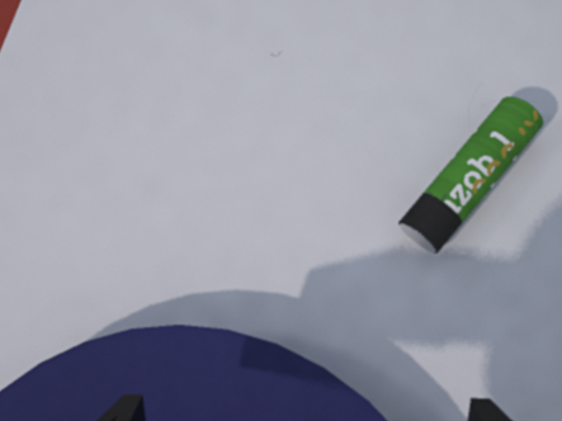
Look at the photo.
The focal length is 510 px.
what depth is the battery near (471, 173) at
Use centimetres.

14.2 centimetres

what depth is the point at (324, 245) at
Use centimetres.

15.8 centimetres

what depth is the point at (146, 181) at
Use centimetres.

17.3 centimetres

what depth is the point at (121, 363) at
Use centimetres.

14.5 centimetres

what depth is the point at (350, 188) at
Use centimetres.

16.1 centimetres

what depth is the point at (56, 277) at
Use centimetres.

17.0 centimetres

